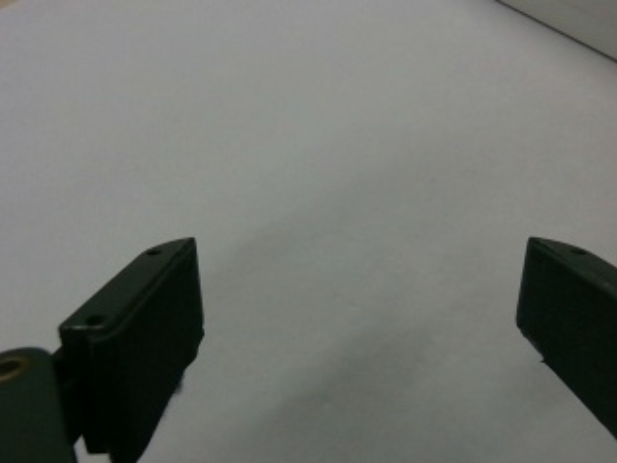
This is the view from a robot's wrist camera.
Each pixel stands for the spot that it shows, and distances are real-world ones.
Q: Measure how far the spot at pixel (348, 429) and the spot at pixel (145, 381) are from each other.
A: 78 mm
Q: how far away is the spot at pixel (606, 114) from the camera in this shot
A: 166 mm
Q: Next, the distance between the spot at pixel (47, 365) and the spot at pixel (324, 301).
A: 99 mm
